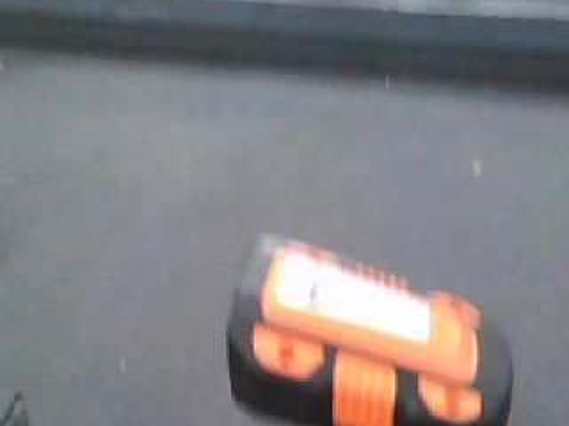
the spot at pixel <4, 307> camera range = 61.8 cm
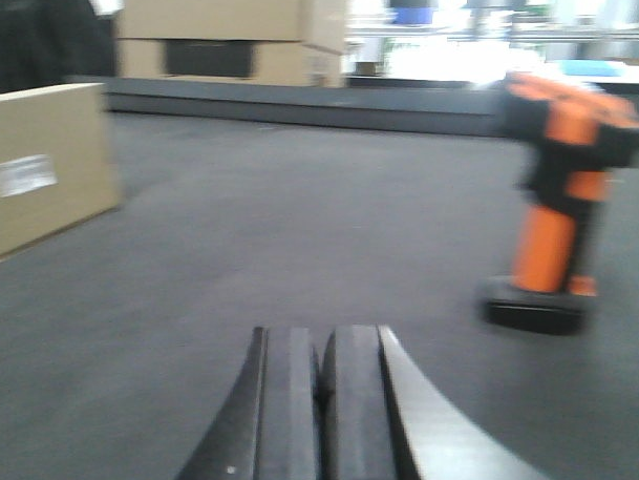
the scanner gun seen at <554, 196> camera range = 36.3 cm
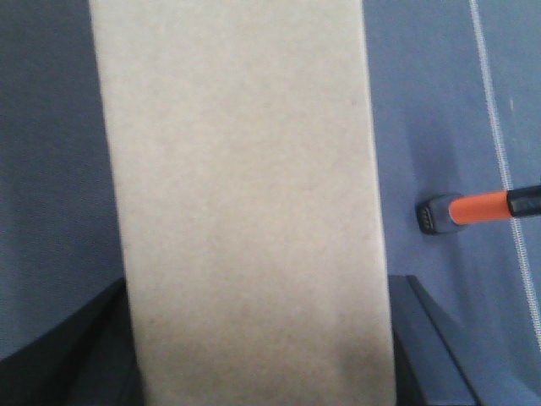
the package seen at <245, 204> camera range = 7.5 cm
